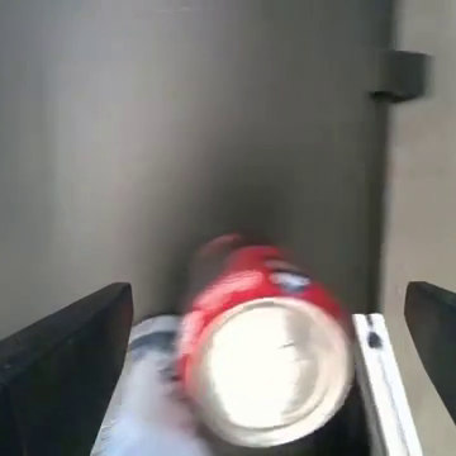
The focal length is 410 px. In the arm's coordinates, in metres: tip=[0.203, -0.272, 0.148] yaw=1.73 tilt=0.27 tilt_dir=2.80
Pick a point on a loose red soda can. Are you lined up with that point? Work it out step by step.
Loose red soda can: at (264, 352)
Spot straight below the gripper: (253, 275)
Offset right in the image ≈ 0.003 m
Offset up in the image ≈ -0.026 m
Image right, in the arm's axes = (cos(yaw), sin(yaw)) = (cos(1.73), sin(1.73)) = (-0.159, 0.987)
Image up, in the arm's axes = (-sin(yaw), cos(yaw)) = (-0.987, -0.159)
Move = offset right * image right + offset up * image up = 0.003 * (-0.159, 0.987) + (-0.026) * (-0.987, -0.159) = (0.025, 0.007) m
Target = tip + move = (0.203, -0.272) + (0.025, 0.007) = (0.228, -0.265) m
Length of the move = sqrt(0.025^2 + 0.007^2) = 0.026 m
Lined up (within 0.02 m)? 0.026 >= 0.02, so no
